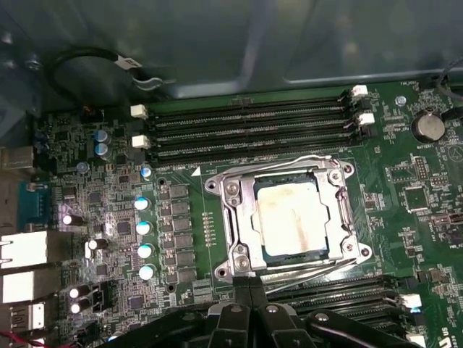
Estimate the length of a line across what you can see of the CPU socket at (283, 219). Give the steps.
Physical span ≈ 8.2 cm
Opposite edges: (225, 229), (350, 209)
Span in pixels = √((350 - 225)² + (229 - 209)²) = 127 px
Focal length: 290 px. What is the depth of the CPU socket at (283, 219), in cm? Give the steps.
Depth = focal length · physical span / span in pixels = 290 · 8.2 / 127 = 18.7 cm
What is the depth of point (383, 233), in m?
0.190
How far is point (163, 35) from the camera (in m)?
0.143
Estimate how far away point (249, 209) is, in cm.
18.1
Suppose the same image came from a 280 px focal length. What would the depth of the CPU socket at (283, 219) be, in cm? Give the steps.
Depth = focal length · physical span / span in pixels = 280 · 8.2 / 127 = 18.1 cm
